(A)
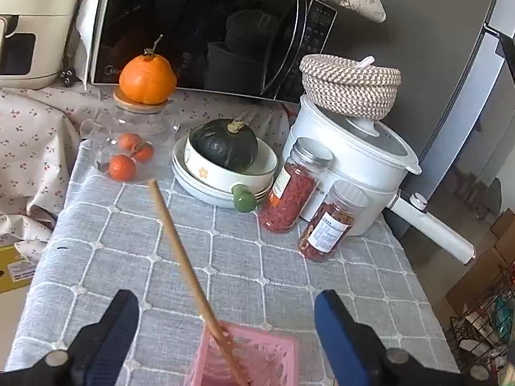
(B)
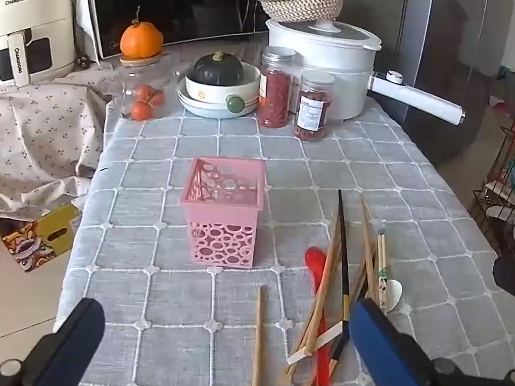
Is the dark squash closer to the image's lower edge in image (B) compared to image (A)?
no
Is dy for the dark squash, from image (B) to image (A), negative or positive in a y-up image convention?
negative
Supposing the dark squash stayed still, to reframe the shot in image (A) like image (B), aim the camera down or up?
down
